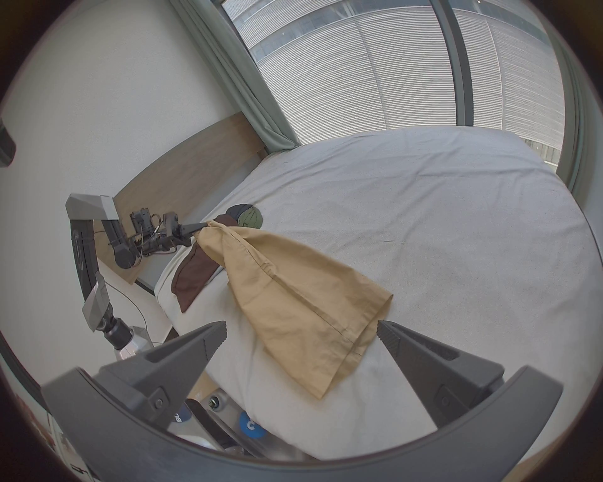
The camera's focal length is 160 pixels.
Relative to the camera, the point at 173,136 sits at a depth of 0.79 m.
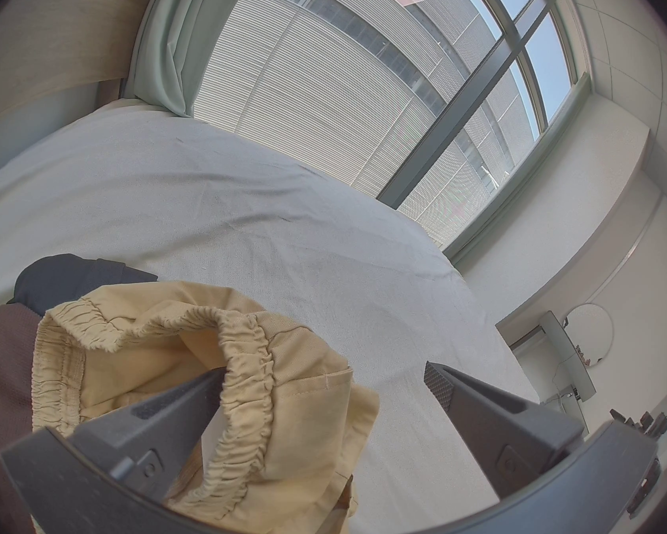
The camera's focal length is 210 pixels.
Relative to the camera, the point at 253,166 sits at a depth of 0.57 m.
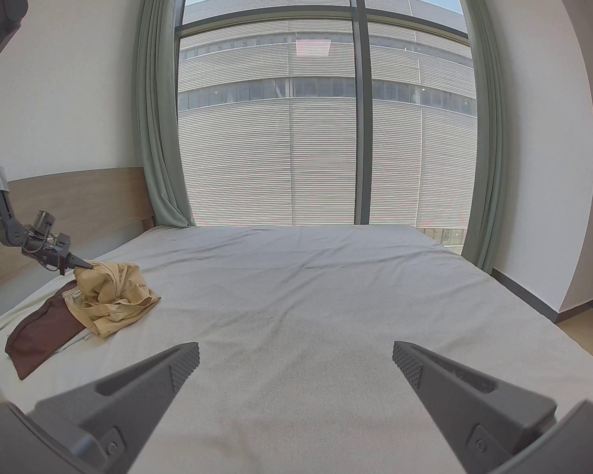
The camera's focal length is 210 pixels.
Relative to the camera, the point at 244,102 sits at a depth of 1.34 m.
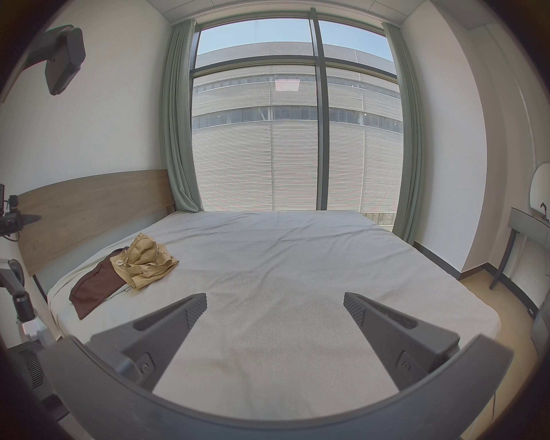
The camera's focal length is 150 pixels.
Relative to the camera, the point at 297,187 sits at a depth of 1.53 m.
